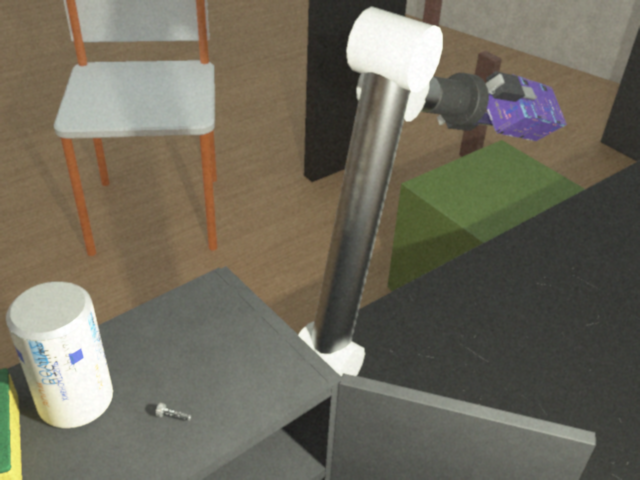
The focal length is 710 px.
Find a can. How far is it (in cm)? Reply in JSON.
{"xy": [61, 353], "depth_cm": 56.3}
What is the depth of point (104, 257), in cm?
222.0
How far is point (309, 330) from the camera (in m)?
0.924
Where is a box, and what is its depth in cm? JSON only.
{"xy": [527, 113], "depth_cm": 110.3}
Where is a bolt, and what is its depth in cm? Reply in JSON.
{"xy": [163, 411], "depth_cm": 63.4}
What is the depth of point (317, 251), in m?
2.281
